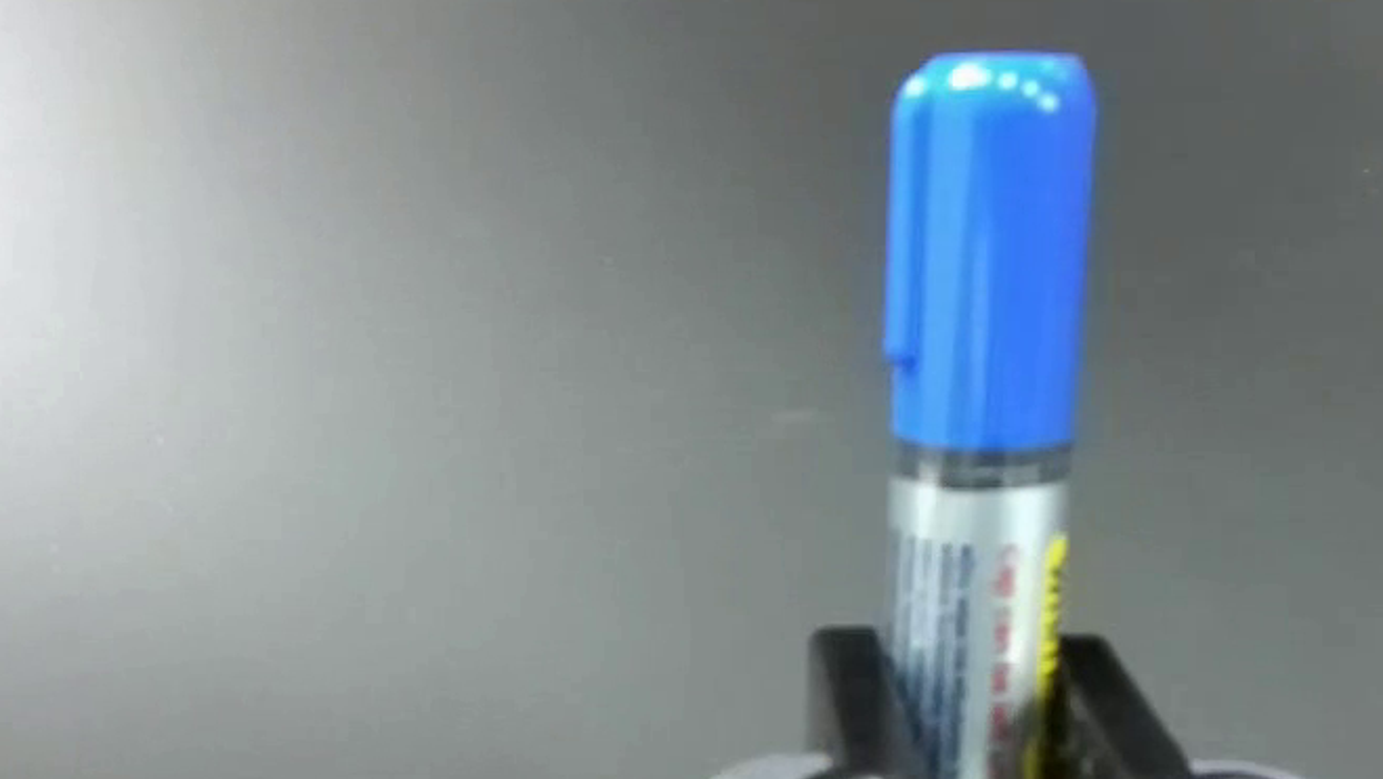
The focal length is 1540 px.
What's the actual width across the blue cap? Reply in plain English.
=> I'd put it at 18 mm.
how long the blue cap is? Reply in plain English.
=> Somewhere around 36 mm.
